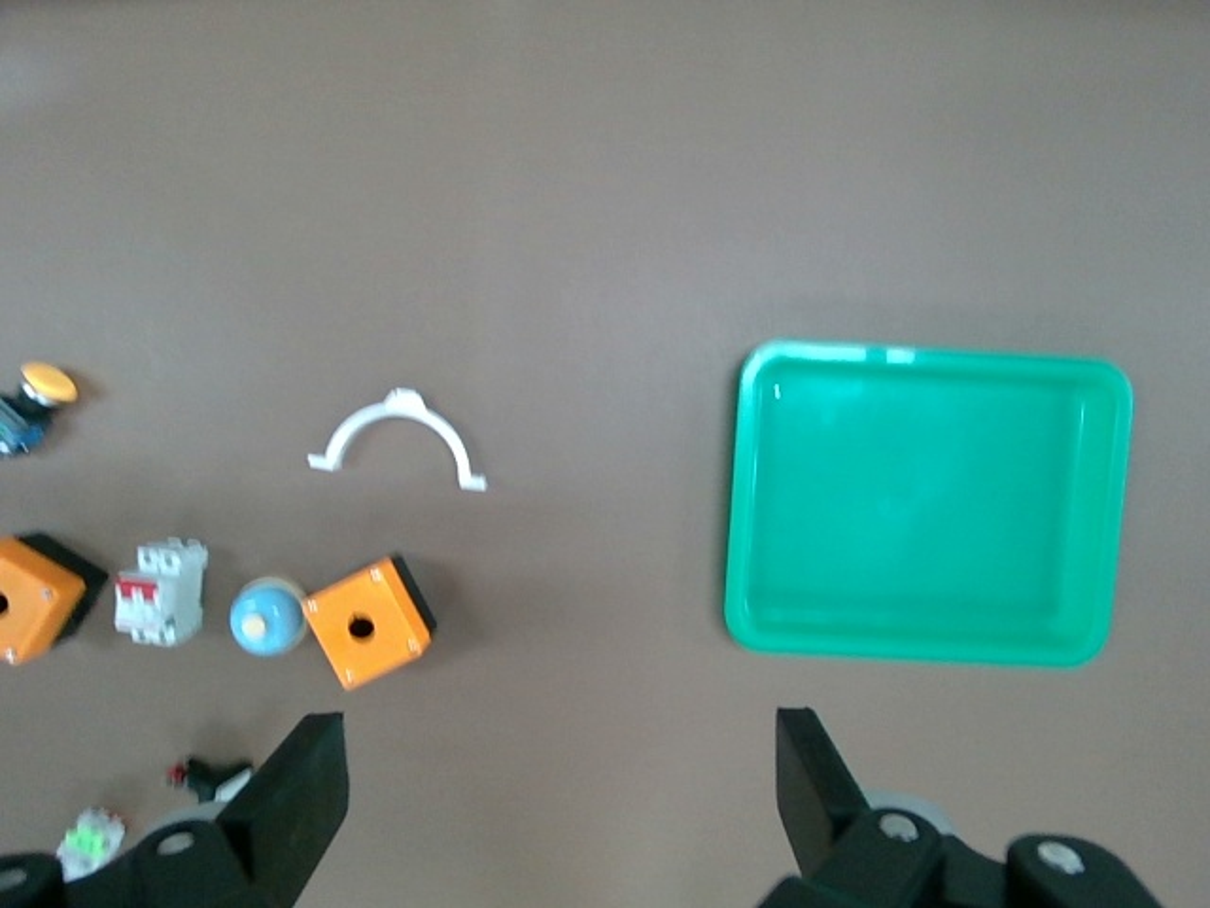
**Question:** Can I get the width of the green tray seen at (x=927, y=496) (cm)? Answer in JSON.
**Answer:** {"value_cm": 33.1}

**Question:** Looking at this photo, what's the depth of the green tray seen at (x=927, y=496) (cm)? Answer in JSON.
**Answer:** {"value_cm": 64.3}

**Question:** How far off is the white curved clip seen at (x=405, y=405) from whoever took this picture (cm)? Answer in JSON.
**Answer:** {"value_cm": 62.8}

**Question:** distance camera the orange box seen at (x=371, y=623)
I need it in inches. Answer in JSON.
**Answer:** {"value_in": 23.5}

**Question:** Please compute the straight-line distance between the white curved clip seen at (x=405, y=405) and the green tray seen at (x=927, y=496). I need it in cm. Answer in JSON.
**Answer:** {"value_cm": 46.2}

